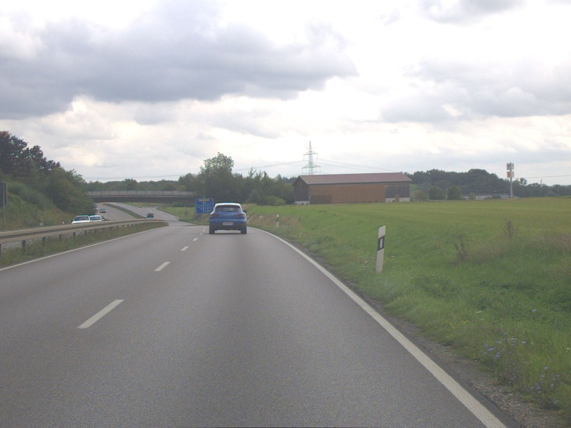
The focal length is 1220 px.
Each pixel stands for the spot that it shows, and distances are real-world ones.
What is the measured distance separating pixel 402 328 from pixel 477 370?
3.26 meters

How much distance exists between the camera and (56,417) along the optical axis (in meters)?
8.47

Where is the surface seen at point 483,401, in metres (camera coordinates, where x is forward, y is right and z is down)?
(9.22, 1.49, 1.40)

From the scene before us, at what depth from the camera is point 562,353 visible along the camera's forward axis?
11787 millimetres

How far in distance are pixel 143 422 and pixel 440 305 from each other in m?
8.13

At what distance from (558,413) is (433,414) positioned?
0.89 metres

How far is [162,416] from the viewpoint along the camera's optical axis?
339 inches

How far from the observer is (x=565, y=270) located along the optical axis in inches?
865

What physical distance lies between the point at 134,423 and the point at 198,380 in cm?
200

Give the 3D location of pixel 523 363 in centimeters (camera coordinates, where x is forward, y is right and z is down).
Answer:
(1018, 198, 123)

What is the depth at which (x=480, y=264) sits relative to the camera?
2679 centimetres

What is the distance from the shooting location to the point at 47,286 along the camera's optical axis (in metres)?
21.8

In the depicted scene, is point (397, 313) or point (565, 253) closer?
point (397, 313)

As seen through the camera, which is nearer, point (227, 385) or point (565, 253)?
point (227, 385)

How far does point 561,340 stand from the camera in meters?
12.7

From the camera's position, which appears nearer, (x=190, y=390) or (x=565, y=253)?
(x=190, y=390)

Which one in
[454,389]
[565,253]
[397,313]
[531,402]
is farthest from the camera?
[565,253]

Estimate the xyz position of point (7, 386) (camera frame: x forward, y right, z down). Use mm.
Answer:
(10028, -2283, 1406)

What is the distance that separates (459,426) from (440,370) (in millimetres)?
2790

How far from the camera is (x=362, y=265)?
87.1ft

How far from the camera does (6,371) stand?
10839mm

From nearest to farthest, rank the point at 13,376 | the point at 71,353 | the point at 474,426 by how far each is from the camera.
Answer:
1. the point at 474,426
2. the point at 13,376
3. the point at 71,353

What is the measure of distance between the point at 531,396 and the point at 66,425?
354 cm
